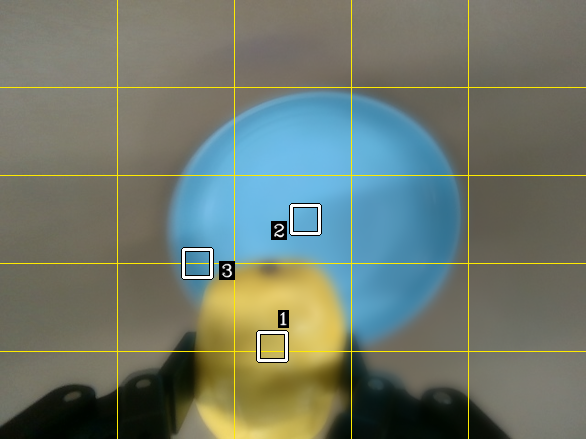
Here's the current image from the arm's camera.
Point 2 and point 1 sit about 134 mm from each other.
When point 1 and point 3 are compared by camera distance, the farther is point 3.
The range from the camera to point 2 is 251 mm.
